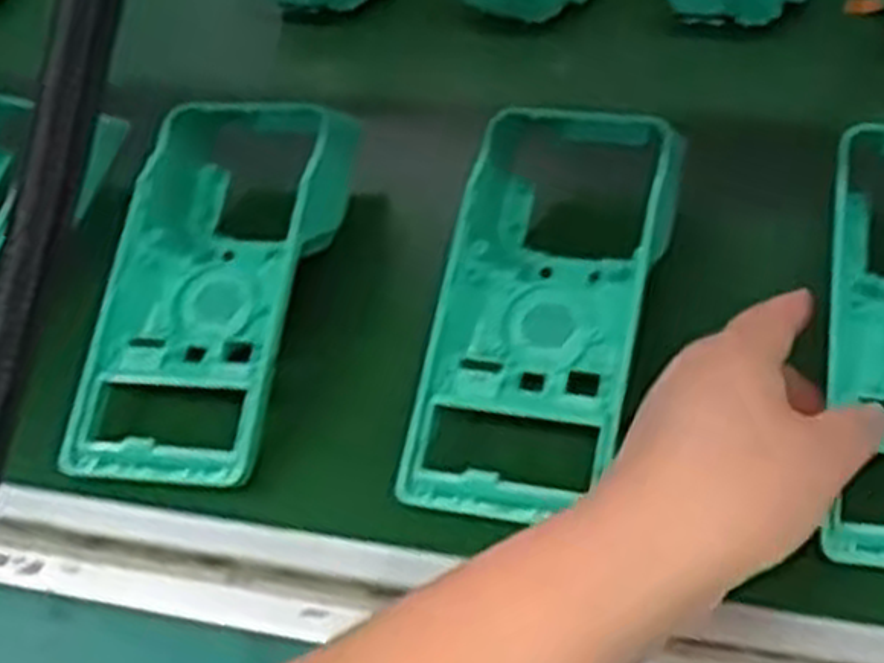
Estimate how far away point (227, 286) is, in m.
0.468
